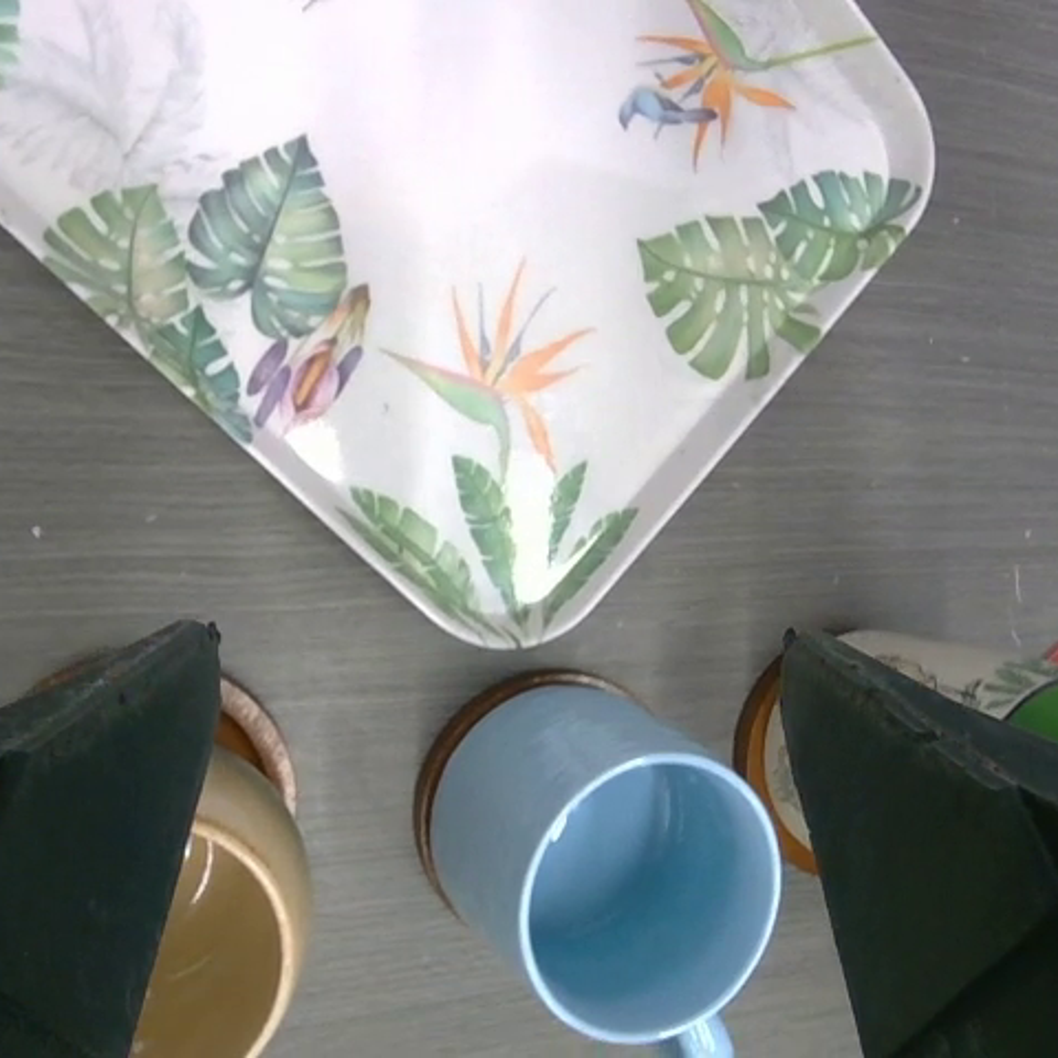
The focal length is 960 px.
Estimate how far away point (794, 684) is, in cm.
14.2
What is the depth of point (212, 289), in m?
0.328
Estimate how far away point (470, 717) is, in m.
0.362
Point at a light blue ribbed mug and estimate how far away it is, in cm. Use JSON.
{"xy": [594, 832], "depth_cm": 37.6}
